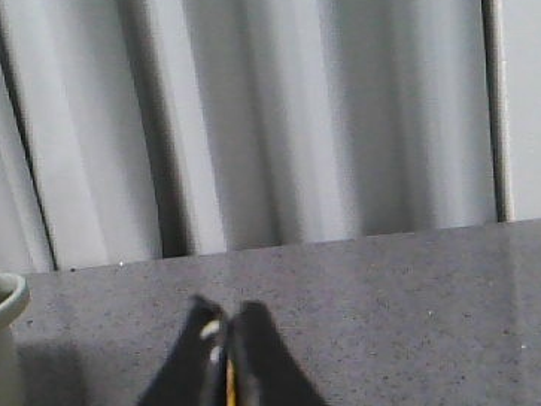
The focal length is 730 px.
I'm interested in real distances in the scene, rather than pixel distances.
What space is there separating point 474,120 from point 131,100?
337 mm

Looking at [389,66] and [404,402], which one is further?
[389,66]

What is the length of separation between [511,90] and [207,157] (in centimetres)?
29.2

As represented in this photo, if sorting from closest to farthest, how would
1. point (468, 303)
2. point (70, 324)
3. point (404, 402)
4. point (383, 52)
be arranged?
point (404, 402), point (468, 303), point (70, 324), point (383, 52)

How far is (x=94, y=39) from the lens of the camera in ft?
2.28

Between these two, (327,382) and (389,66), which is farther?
(389,66)

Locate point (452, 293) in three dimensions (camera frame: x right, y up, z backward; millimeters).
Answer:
(143, -71, -596)

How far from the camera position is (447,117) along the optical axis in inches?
27.49

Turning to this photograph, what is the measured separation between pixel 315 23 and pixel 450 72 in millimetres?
133

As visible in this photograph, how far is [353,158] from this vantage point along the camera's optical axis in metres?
0.73

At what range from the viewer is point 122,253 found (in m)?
0.76

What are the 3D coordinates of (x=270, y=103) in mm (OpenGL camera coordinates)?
(0, 102, -743)

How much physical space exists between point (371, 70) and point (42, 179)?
1.172ft

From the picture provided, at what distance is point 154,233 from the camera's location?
77.4 cm

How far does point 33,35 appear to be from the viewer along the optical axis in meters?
0.70

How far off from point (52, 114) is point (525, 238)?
46.6cm

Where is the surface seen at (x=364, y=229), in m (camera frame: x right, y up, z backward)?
(0.096, -0.026, -0.755)

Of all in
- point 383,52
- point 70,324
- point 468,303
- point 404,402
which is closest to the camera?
point 404,402

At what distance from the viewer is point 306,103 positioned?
2.365 ft

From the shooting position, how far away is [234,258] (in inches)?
28.39

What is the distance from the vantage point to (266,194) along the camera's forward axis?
2.559 ft

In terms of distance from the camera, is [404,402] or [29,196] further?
[29,196]

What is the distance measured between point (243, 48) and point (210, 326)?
25.85 inches
